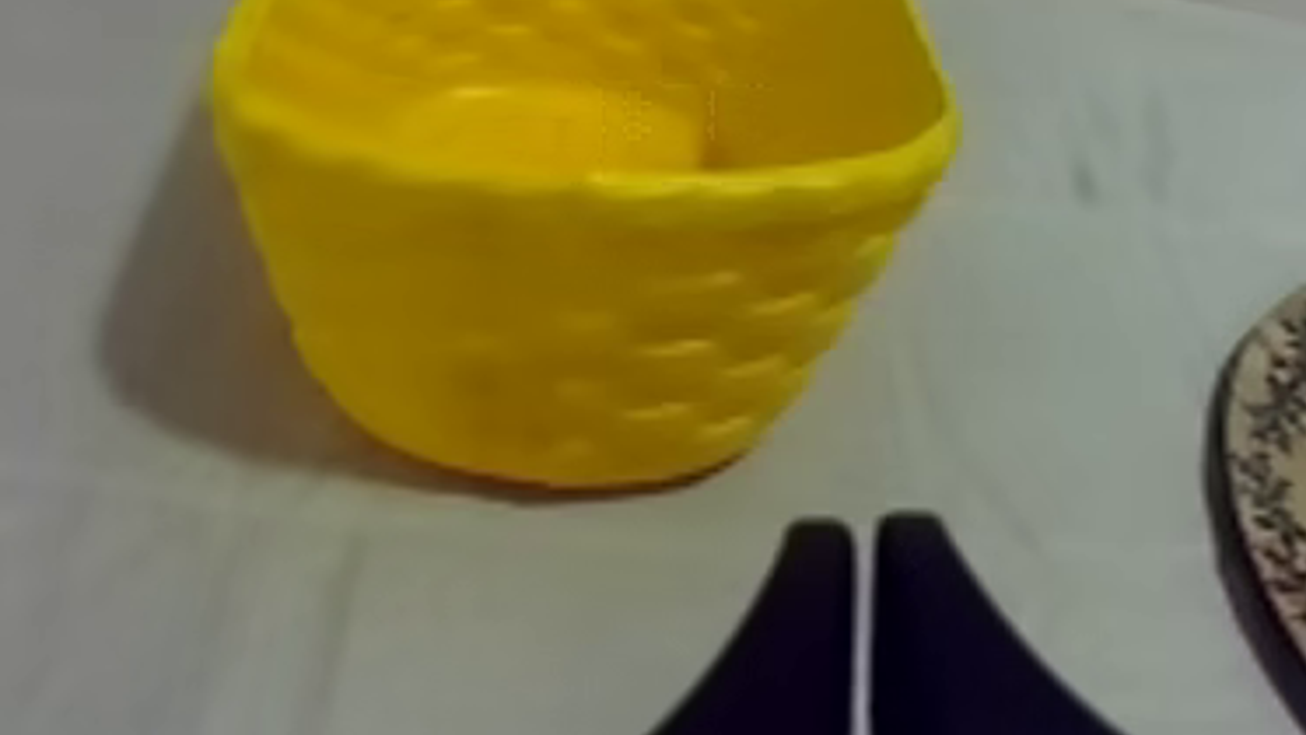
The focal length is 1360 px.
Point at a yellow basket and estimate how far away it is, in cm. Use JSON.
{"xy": [589, 127], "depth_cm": 50.6}
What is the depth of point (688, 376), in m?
0.339
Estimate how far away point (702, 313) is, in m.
0.322
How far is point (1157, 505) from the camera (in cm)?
40.9
